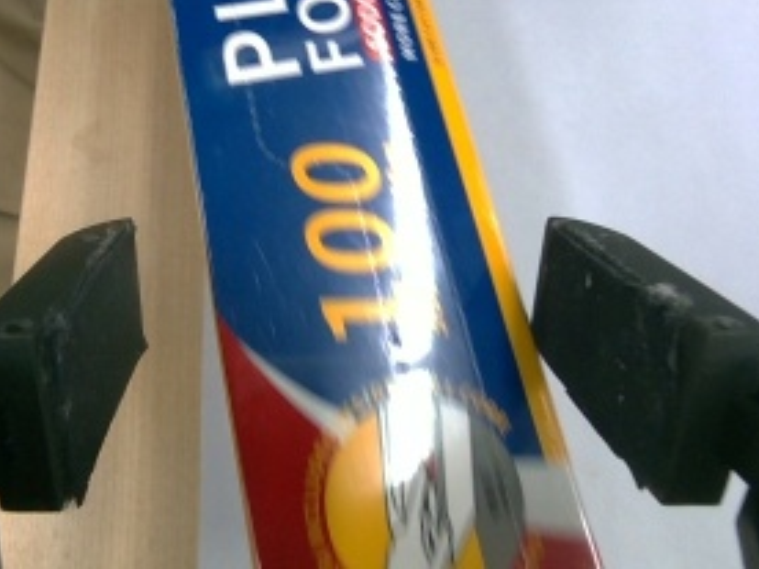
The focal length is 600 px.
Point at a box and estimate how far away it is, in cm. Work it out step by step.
Pixel: (400, 446)
Opposite edges: (209, 264), (494, 219)
Size in the image = √((494 − 209)² + (264 − 219)²) = 289 px
Physical size ≈ 5.0 cm
Depth = focal length × physical size / size in the image = 600 × 5.0 / 289 = 10.4 cm
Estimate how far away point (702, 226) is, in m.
0.200
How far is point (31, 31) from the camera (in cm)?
25.7
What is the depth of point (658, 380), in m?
0.072
